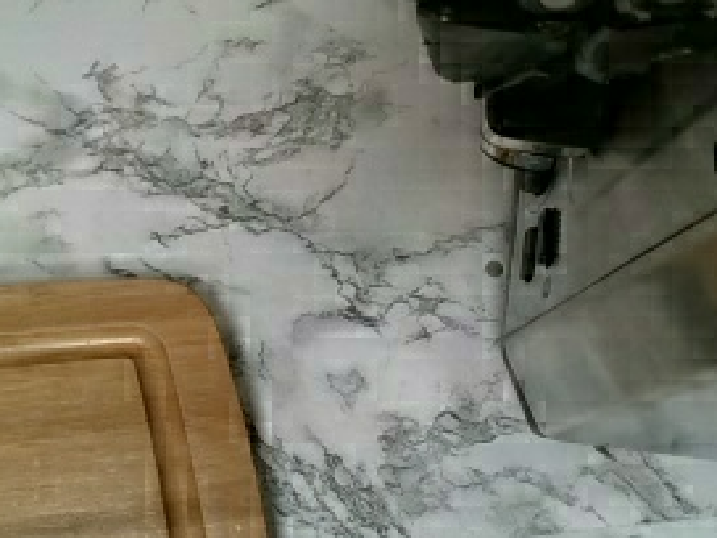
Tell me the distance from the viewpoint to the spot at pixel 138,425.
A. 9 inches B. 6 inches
A

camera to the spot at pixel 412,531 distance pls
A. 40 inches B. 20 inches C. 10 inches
C

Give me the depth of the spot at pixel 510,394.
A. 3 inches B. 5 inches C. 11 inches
C

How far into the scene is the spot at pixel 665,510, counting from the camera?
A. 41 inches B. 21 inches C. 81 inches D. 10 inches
D

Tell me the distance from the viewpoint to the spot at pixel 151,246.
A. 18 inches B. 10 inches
B

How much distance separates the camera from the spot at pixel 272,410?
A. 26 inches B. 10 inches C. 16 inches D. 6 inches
B

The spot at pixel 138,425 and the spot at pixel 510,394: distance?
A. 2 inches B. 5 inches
B

